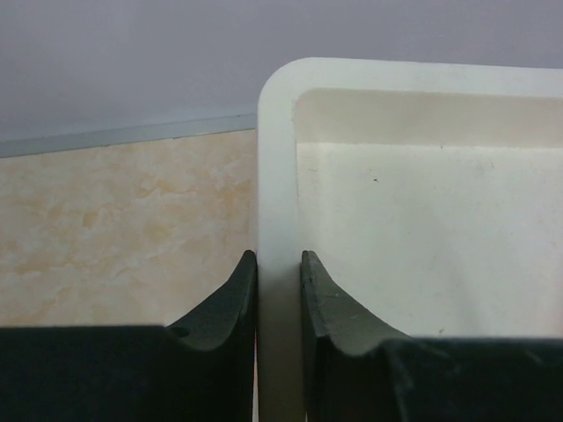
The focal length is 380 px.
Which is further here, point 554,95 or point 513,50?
point 513,50

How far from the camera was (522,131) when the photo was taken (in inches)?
6.88

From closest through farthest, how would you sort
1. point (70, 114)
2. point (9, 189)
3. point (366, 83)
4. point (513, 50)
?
point (366, 83) < point (9, 189) < point (70, 114) < point (513, 50)

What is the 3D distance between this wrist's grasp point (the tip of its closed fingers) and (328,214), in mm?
30

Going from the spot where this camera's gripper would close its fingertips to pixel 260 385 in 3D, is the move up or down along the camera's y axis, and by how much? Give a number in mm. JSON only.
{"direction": "down", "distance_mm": 34}

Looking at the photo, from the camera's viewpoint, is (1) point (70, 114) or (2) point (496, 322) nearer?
(2) point (496, 322)

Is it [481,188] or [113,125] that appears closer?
[481,188]

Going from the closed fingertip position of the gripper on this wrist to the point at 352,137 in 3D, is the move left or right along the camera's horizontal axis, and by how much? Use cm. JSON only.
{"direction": "right", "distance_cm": 3.2}

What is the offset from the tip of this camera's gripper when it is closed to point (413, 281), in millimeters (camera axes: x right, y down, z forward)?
(54, 10, 7)

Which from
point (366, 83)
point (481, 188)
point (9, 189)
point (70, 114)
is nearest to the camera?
point (366, 83)

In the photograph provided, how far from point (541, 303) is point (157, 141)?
1.333 feet

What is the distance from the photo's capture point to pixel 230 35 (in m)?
0.387

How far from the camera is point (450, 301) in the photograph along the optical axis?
155mm

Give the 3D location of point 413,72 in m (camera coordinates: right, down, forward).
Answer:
(0.053, -0.055, 0.151)

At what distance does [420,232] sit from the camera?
0.539 ft

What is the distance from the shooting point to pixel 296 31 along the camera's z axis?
39.7 cm

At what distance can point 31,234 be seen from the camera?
0.392 metres

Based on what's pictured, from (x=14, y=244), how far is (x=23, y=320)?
3.14 inches

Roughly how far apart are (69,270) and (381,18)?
1.371 feet

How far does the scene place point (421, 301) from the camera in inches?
6.04

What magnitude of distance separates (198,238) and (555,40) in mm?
522

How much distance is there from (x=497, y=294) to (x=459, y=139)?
71mm

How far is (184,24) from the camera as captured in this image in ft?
1.191

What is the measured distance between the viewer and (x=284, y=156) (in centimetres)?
13.7

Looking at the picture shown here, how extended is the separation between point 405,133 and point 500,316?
0.087m

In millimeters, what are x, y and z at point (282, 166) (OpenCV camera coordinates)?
(0, -16, 136)

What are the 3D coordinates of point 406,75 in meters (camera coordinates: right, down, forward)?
(0.050, -0.054, 0.151)
